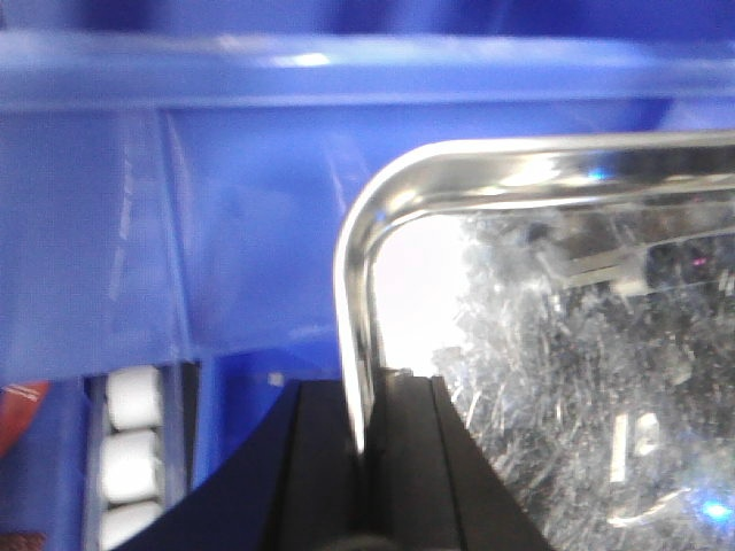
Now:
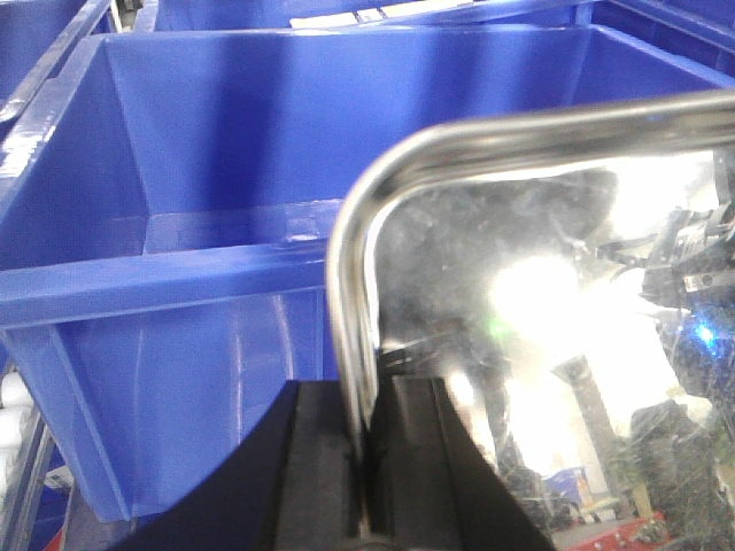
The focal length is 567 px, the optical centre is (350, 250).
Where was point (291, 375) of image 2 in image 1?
[152, 245]
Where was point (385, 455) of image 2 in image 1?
on the gripper
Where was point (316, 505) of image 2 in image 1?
on the gripper
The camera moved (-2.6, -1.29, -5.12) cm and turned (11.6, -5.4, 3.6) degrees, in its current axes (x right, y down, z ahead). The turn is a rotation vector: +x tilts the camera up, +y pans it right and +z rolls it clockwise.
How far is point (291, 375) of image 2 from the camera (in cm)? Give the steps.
In image 1: (152, 245)
Lens distortion: small
Without the rotation = (152, 245) rotated by (-11.6, 5.4, -3.6) degrees = (211, 371)
Shift in x = 211 - 291 = -80 px
Pixels from centre = 211 - 350 = -139 px
Depth = (focal length * move right - pixels from centre * move ahead) / shift = (567 * (-2.6) - (-139) * (-5.12)) / (-80) = (-1474.2 - 711.68) / (-80) = -2185.88 / (-80) = 27.3 cm
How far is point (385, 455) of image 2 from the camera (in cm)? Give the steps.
In image 1: it moves with the camera, so can't triangulate
Depth by eye ≈ 8.9 cm
